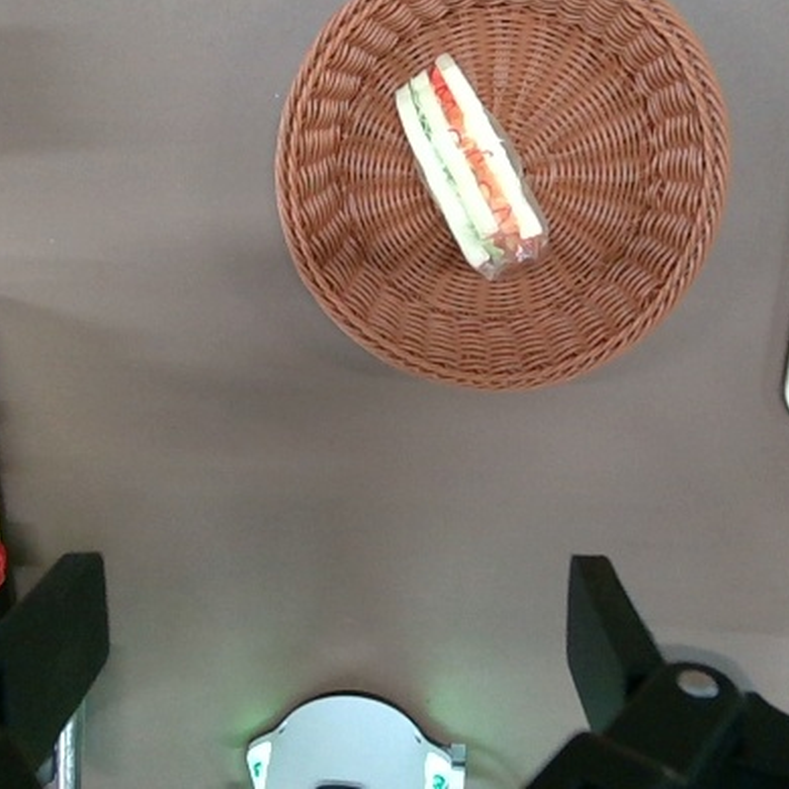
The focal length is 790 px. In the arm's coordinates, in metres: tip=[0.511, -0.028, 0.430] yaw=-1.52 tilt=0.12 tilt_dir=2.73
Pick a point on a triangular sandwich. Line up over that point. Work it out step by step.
Triangular sandwich: at (466, 166)
Spot straight below the gripper: (413, 227)
Gap right in the image ≈ 0.035 m
Gap up in the image ≈ 0.051 m
Image right, in the arm's axes = (cos(yaw), sin(yaw)) = (cos(-1.52), sin(-1.52)) = (0.051, -0.999)
Image up, in the arm's axes = (-sin(yaw), cos(yaw)) = (0.999, 0.051)
Move = gap right × image right + gap up × image up = 0.035 × (0.051, -0.999) + 0.051 × (0.999, 0.051) = (0.053, -0.032) m
Goal = tip + move = (0.511, -0.028) + (0.053, -0.032) = (0.564, -0.060) m
Length of the move = √(0.053² + (-0.032)²) = 0.062 m
Lined up already (within 0.02 m)? 0.062 ≥ 0.02, so no
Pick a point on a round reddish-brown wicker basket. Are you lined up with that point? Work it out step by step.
Round reddish-brown wicker basket: at (357, 223)
Spot straight below the gripper: (413, 227)
Gap right in the image ≈ -0.040 m
Gap up in the image ≈ 0.003 m
Image right, in the arm's axes = (cos(yaw), sin(yaw)) = (cos(-1.52), sin(-1.52)) = (0.051, -0.999)
Image up, in the arm's axes = (-sin(yaw), cos(yaw)) = (0.999, 0.051)
Move = gap right × image right + gap up × image up = -0.040 × (0.051, -0.999) + 0.003 × (0.999, 0.051) = (0.001, 0.040) m
Goal = tip + move = (0.511, -0.028) + (0.001, 0.040) = (0.512, 0.012) m
Length of the move = √(0.001² + 0.040²) = 0.040 m
Lined up (within 0.02 m)? 0.040 ≥ 0.02, so no
